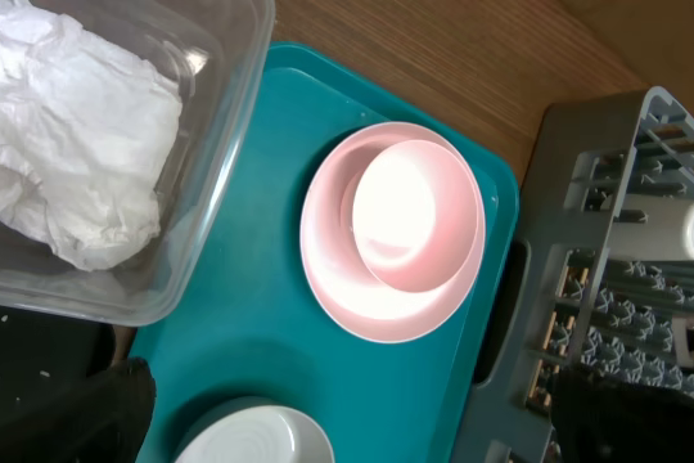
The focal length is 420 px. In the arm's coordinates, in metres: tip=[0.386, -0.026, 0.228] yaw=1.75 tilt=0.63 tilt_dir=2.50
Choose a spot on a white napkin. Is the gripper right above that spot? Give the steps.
White napkin: at (63, 108)
Where the gripper would land: (199, 266)
Error right in the image ≈ -0.077 m
Error up in the image ≈ 0.095 m
Image right, in the arm's axes = (cos(yaw), sin(yaw)) = (cos(1.75), sin(1.75)) = (-0.178, 0.984)
Image up, in the arm's axes = (-sin(yaw), cos(yaw)) = (-0.984, -0.178)
Move = error right × image right + error up × image up = -0.077 × (-0.178, 0.984) + 0.095 × (-0.984, -0.178) = (-0.080, -0.093) m
New position = tip + move = (0.386, -0.026) + (-0.080, -0.093) = (0.306, -0.119) m
Distance to move = √((-0.080)² + (-0.093)²) = 0.123 m
Lined up (within 0.02 m)? 0.123 ≥ 0.02, so no
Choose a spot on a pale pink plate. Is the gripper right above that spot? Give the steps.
Pale pink plate: at (386, 314)
Where the gripper would land: (199, 266)
Error right in the image ≈ 0.156 m
Error up in the image ≈ -0.051 m
Image right, in the arm's axes = (cos(yaw), sin(yaw)) = (cos(1.75), sin(1.75)) = (-0.178, 0.984)
Image up, in the arm's axes = (-sin(yaw), cos(yaw)) = (-0.984, -0.178)
Move = error right × image right + error up × image up = 0.156 × (-0.178, 0.984) + (-0.051) × (-0.984, -0.178) = (0.022, 0.163) m
New position = tip + move = (0.386, -0.026) + (0.022, 0.163) = (0.408, 0.137) m
Distance to move = √(0.022² + 0.163²) = 0.164 m
Lined up (within 0.02 m)? 0.164 ≥ 0.02, so no
